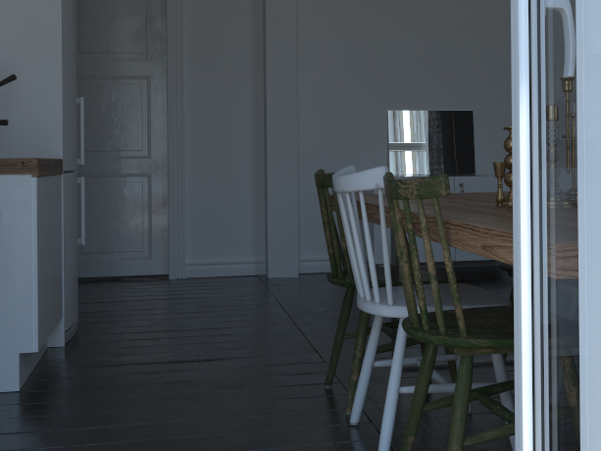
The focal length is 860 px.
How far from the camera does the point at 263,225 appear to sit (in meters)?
6.55

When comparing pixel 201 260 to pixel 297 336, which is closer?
pixel 297 336

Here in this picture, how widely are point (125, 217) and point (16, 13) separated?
2584 millimetres

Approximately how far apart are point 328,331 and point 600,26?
1112cm

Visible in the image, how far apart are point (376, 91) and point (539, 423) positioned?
2.79m

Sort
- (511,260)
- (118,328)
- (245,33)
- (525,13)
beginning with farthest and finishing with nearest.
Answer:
(245,33) → (118,328) → (511,260) → (525,13)

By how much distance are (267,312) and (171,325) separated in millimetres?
602

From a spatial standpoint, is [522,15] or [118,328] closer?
[522,15]

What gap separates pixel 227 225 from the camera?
21.4 ft

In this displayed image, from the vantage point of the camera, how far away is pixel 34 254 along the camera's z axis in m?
3.37

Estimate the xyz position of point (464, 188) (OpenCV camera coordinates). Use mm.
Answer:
(1186, -265, 6187)

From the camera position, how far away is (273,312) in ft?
16.3

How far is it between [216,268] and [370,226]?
120 cm

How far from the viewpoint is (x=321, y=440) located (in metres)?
2.71

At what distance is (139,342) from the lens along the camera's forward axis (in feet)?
13.9

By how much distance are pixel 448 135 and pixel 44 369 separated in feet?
12.8

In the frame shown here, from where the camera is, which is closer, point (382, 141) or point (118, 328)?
point (118, 328)

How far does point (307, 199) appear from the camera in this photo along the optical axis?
259 inches

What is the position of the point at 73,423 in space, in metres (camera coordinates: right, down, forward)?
(-0.75, 0.65, 2.98)

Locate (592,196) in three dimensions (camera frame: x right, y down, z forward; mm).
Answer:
(4743, -462, 13736)

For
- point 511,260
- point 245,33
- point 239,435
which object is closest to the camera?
point 511,260

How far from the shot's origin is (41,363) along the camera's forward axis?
12.7ft

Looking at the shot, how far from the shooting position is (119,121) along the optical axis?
6.39 metres
